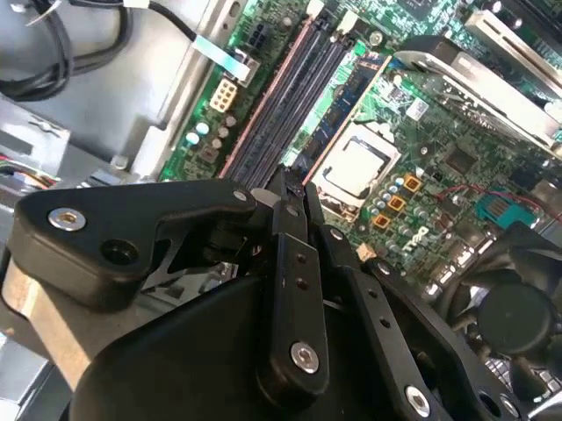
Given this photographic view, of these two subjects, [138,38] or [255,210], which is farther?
[138,38]

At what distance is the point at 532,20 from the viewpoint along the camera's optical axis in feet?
0.696

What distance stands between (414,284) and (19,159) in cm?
30.4

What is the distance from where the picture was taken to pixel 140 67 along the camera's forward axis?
0.234m

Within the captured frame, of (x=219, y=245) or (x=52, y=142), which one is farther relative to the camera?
(x=52, y=142)

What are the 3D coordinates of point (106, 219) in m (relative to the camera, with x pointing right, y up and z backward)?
(-0.037, -0.002, -0.074)

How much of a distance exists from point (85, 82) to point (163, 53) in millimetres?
59

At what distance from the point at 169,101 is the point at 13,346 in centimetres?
17.0

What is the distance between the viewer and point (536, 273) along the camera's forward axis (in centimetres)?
19.9

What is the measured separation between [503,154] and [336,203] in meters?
0.130

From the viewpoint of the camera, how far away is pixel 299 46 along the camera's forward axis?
0.688 feet

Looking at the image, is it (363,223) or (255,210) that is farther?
(363,223)

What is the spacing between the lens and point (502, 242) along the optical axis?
0.228 m

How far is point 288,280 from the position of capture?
0.269 feet

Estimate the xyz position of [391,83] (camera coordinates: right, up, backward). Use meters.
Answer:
(0.074, 0.084, -0.231)

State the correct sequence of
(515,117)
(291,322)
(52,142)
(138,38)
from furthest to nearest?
(138,38), (52,142), (515,117), (291,322)

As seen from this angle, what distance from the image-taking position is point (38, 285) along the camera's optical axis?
0.215ft

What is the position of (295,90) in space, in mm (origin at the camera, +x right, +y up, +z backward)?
(10, 77, -223)

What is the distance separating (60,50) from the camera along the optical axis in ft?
0.666

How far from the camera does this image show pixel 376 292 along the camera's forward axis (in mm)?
94

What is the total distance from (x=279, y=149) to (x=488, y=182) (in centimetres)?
16.6

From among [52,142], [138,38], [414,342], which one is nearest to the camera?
[414,342]

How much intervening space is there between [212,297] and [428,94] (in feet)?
0.668
